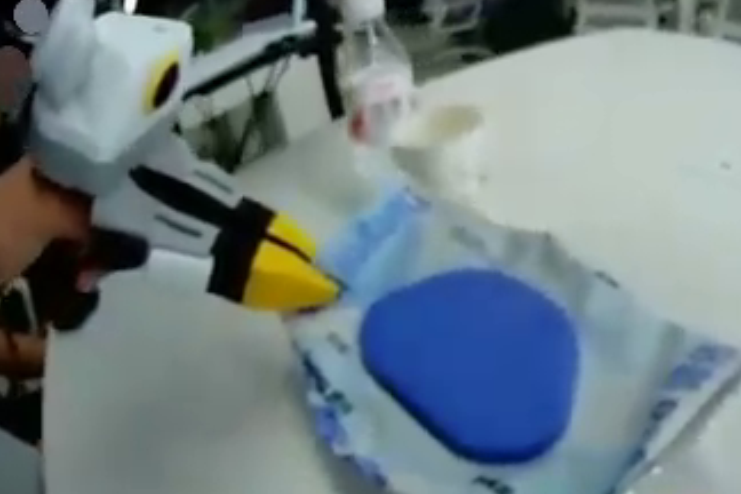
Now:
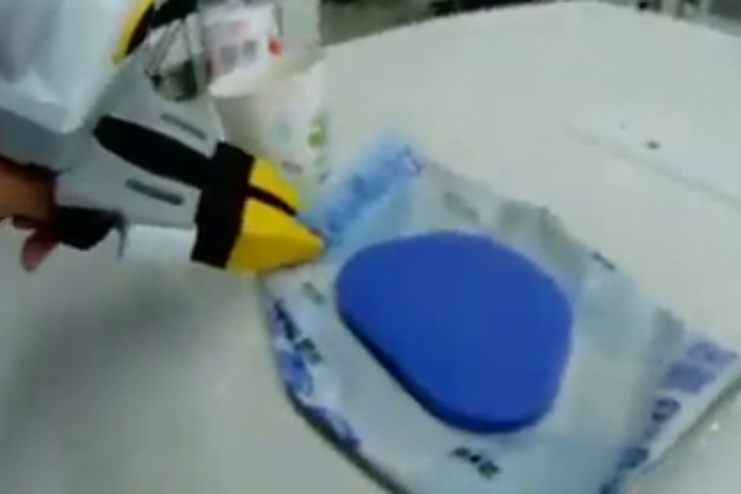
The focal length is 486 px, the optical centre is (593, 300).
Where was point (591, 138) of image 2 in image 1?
[677, 165]
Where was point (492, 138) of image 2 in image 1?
[601, 170]
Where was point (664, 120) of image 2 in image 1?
[727, 144]
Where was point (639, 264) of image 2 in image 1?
[738, 257]
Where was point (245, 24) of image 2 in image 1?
[391, 84]
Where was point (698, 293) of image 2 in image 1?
out of view
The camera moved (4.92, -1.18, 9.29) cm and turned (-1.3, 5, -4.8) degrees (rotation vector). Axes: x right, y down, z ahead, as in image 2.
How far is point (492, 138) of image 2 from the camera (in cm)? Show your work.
Match in image 1: (601, 170)
Lens distortion: too large to triangulate
Depth ≈ 31.1 cm
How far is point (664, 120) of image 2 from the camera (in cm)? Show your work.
Match in image 1: (727, 144)
Lens distortion: too large to triangulate
Depth ≈ 36.5 cm
